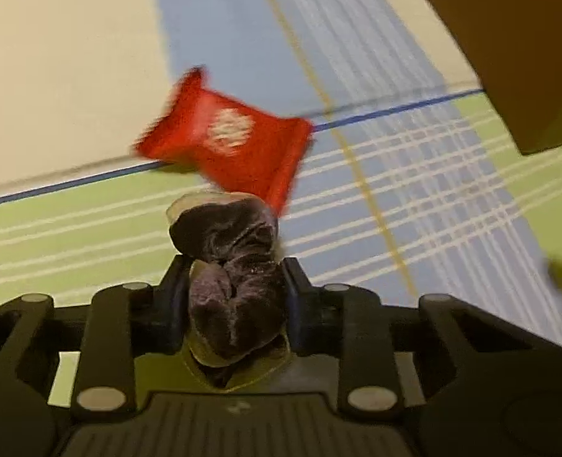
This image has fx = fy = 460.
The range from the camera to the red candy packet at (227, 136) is 0.184 metres.
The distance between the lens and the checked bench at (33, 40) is 0.218 metres.
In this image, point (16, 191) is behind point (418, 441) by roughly 0.126 metres.
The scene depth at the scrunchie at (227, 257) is 0.145 metres.
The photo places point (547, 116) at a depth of 0.200 metres.
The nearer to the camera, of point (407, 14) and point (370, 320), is point (370, 320).
